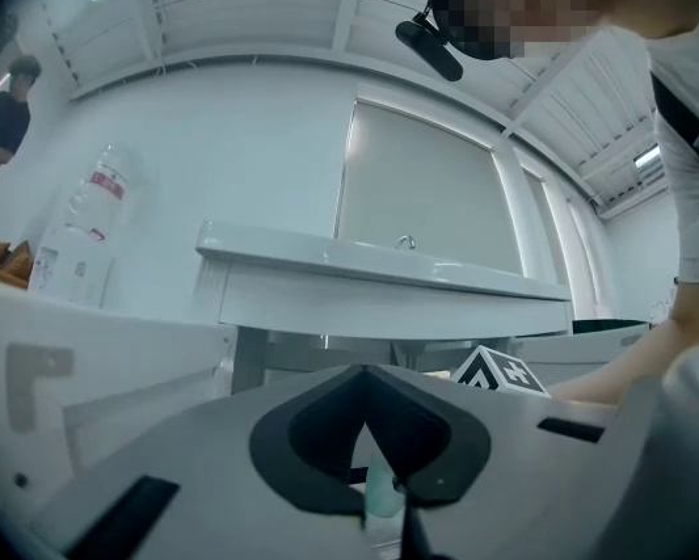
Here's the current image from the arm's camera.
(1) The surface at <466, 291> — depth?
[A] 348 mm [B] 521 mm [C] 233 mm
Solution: [A]
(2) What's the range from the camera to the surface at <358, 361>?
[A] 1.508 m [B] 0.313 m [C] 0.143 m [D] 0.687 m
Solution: [D]
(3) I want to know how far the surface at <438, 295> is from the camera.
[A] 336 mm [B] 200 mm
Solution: [A]
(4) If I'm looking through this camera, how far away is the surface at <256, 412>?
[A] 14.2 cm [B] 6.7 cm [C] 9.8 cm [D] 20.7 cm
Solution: [B]
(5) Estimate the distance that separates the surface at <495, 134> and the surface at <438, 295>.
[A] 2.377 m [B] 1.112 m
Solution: [A]
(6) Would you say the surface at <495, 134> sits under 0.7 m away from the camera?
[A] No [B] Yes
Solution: [A]
